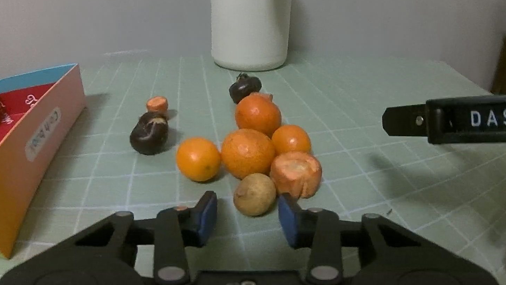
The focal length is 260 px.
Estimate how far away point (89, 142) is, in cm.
22.4
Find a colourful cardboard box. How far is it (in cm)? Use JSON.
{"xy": [28, 152], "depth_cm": 15.1}
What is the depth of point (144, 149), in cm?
20.6
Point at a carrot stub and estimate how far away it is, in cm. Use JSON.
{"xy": [156, 104], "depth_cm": 24.8}
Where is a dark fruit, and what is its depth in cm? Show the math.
Location: (245, 87)
Edge pixels: (229, 93), (258, 78)
Size in pixels = √((258 - 229)² + (93 - 78)²) = 33 px
Actual size ≈ 3.7 cm
Distance = focal length · actual size / size in pixels = 260 · 3.7 / 33 = 29.2 cm
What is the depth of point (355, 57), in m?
0.514
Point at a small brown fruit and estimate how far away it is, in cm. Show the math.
Location: (254, 194)
Edge pixels: (236, 208), (273, 183)
Size in pixels = √((273 - 236)² + (208 - 183)²) = 45 px
Actual size ≈ 2.8 cm
Distance = focal length · actual size / size in pixels = 260 · 2.8 / 45 = 16.2 cm
